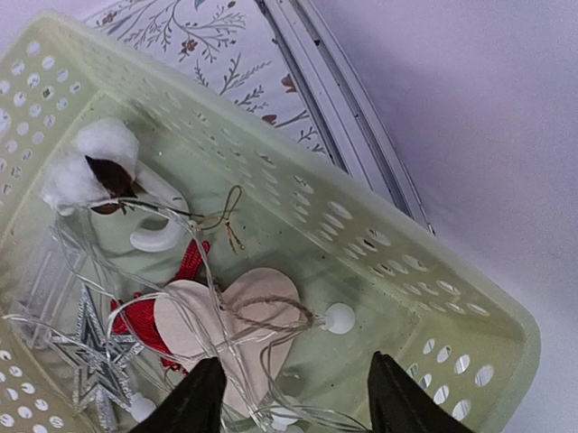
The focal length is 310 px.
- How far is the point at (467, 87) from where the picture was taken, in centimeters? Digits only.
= 12.1
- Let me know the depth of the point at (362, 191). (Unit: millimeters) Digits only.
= 84
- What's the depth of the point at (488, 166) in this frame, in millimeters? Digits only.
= 129
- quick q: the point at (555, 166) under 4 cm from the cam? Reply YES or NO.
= NO.
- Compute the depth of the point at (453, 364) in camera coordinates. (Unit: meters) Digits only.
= 0.106
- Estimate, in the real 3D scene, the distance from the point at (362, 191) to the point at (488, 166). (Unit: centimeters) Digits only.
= 9.1
